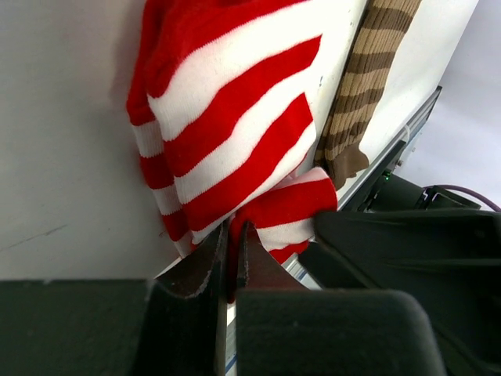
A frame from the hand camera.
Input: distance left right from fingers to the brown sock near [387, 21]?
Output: Probably 3.3 in to the right.
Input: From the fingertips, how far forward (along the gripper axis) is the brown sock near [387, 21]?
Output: Around 4.2 in to go.
